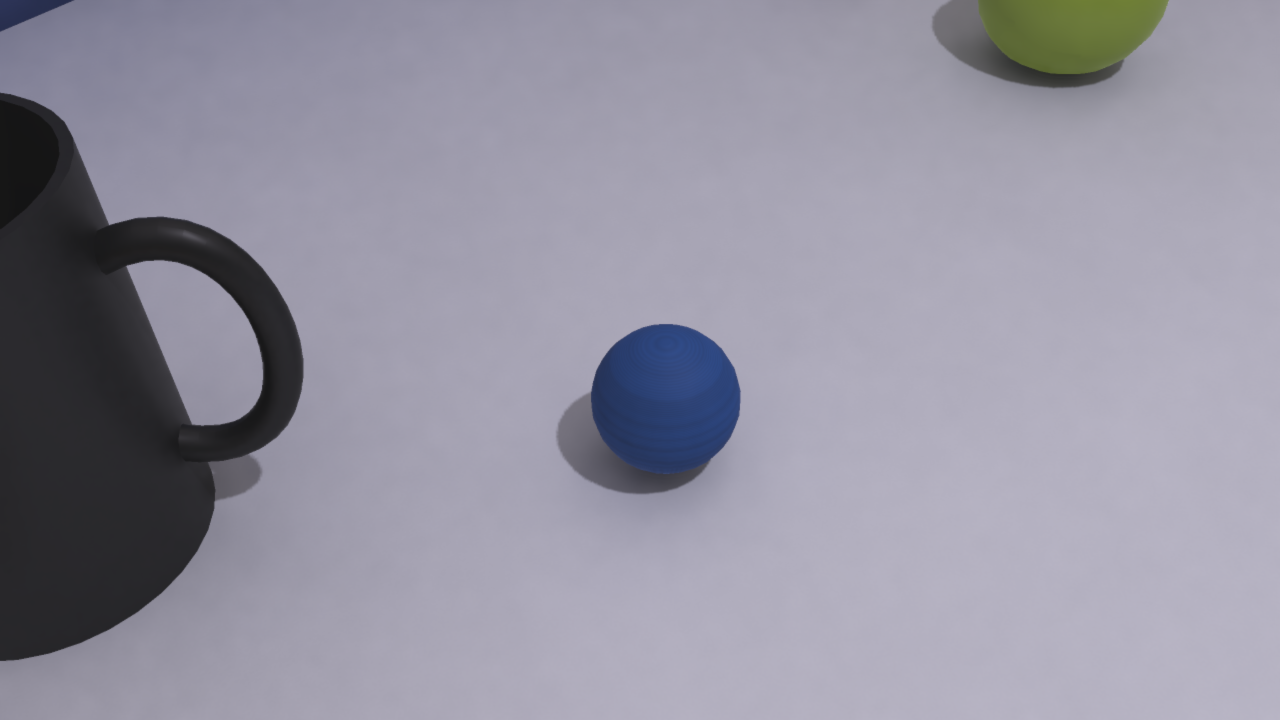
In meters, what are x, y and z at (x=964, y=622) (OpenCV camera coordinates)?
(0.084, 0.068, 0.279)

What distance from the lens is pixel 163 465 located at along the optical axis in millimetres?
277

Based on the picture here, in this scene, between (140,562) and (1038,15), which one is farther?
(1038,15)

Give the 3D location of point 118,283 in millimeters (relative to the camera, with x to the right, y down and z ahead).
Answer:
(-122, -18, 254)

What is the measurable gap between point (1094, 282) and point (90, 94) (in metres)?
0.43

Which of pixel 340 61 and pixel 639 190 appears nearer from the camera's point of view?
pixel 639 190

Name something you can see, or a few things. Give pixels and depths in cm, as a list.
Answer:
- ball [665, 398]: 28.9 cm

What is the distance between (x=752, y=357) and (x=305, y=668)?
16.6 cm

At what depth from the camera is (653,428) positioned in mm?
290

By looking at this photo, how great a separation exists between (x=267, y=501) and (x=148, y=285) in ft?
0.40

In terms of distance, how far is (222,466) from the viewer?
321 millimetres

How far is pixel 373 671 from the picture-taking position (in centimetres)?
27.0

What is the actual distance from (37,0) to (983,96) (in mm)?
474

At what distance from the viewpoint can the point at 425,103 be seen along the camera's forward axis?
1.570ft

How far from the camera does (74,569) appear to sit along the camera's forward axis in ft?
0.86

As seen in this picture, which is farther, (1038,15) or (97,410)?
(1038,15)

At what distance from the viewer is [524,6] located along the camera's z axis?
550mm

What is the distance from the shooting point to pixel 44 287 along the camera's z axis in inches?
8.93
